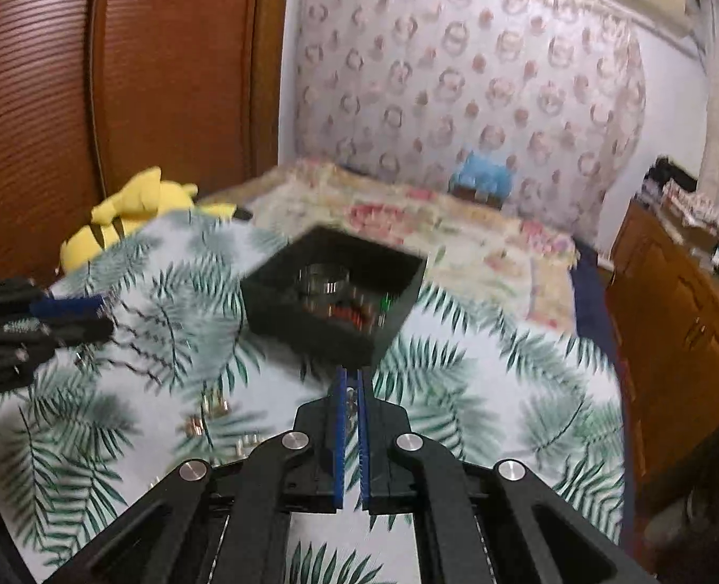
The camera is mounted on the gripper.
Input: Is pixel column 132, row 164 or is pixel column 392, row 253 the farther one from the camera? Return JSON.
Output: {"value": "pixel column 132, row 164"}
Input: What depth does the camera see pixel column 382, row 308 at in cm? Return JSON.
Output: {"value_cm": 33.1}
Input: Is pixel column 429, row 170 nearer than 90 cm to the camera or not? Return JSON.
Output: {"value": false}
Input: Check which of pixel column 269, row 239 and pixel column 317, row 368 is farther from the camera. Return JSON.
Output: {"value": "pixel column 269, row 239"}
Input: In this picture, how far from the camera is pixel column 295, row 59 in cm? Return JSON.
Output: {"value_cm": 186.2}
